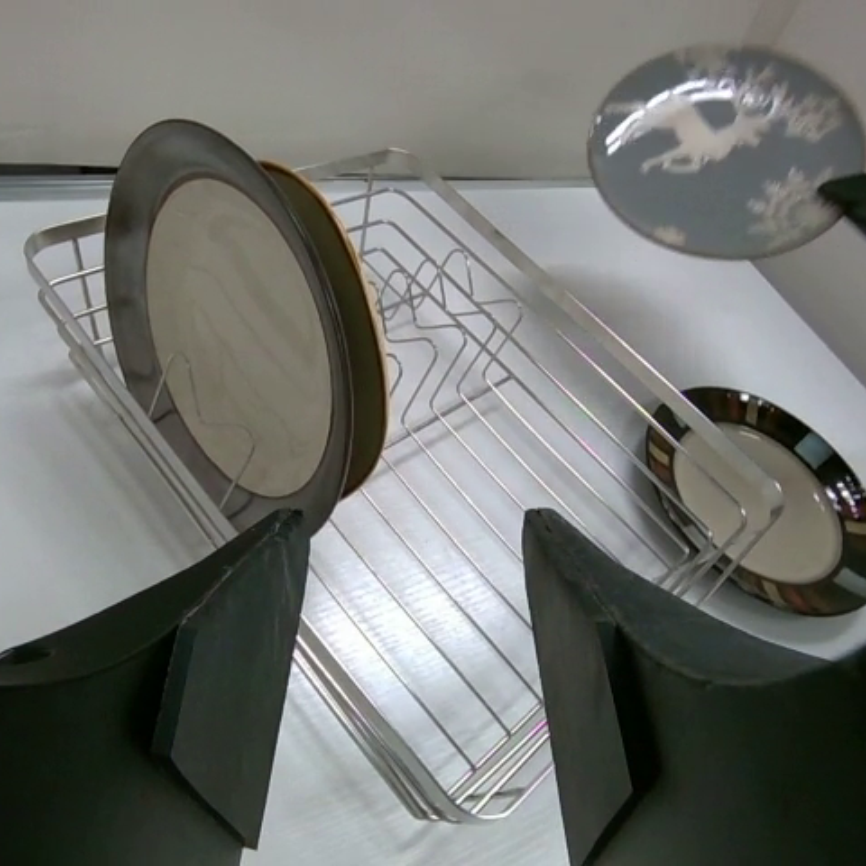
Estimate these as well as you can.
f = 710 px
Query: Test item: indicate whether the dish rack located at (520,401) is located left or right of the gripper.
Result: right
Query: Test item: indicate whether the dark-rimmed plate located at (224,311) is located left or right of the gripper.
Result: left
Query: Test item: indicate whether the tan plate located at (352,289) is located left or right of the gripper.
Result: left
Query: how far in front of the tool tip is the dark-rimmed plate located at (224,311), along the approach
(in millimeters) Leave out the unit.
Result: 202
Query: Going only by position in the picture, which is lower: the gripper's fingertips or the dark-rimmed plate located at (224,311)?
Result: The gripper's fingertips
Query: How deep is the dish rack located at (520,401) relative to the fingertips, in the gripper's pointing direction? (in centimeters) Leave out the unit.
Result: 31.6
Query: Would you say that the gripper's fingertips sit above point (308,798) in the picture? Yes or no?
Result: Yes
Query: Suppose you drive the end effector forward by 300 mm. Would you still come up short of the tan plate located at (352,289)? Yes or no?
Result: No
